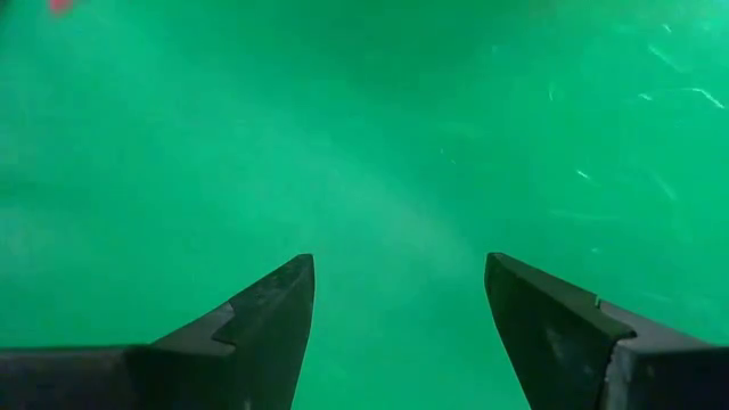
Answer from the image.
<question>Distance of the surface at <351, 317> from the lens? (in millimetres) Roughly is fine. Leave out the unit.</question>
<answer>224</answer>
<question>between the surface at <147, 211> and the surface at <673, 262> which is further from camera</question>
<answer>surface at <147, 211></answer>
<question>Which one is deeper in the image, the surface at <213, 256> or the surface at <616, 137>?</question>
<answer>surface at <213, 256></answer>
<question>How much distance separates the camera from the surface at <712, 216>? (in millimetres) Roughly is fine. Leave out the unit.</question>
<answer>174</answer>
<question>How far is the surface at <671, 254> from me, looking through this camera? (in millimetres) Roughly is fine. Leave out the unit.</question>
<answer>176</answer>
